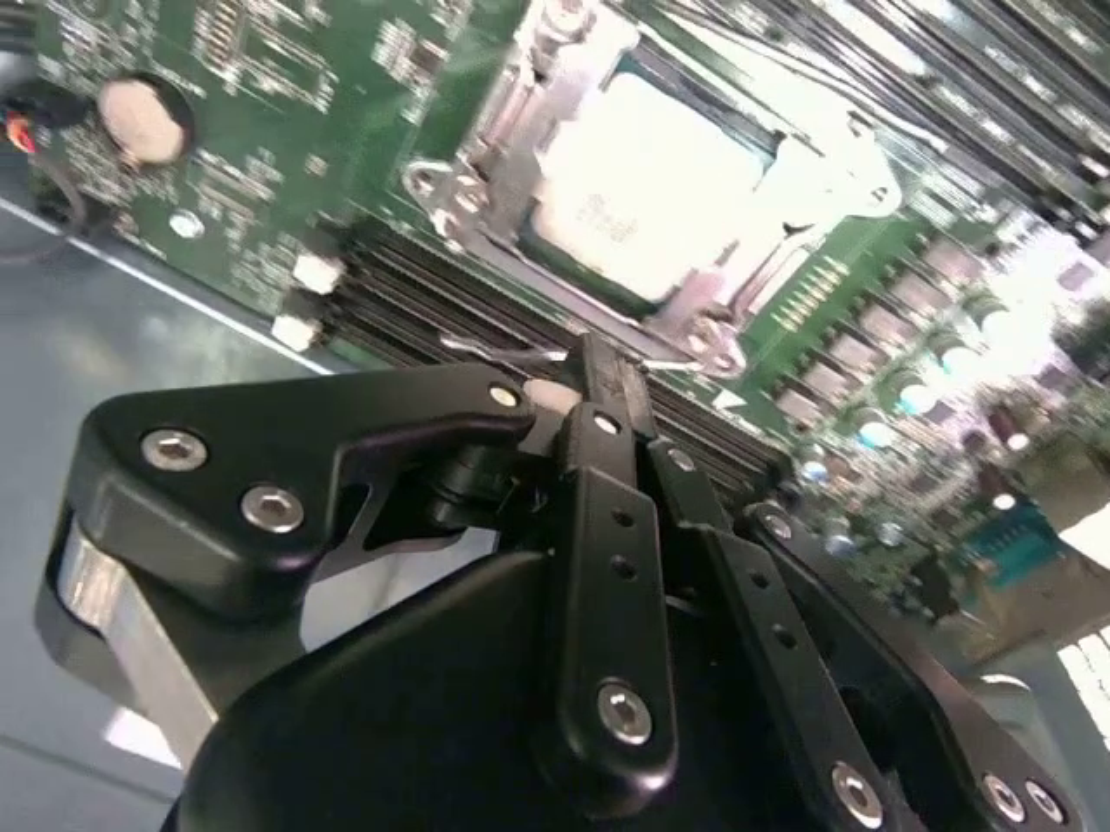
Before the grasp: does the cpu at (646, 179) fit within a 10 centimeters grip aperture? Yes.
